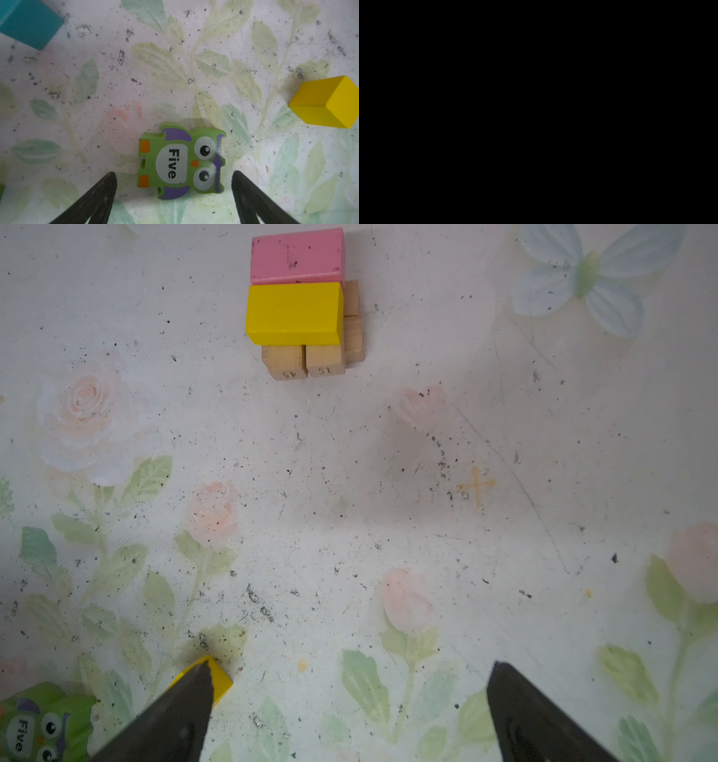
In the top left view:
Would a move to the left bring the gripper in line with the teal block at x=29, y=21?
yes
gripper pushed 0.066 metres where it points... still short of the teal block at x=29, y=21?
no
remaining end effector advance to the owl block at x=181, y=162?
Roughly 9 millimetres ahead of the tips.
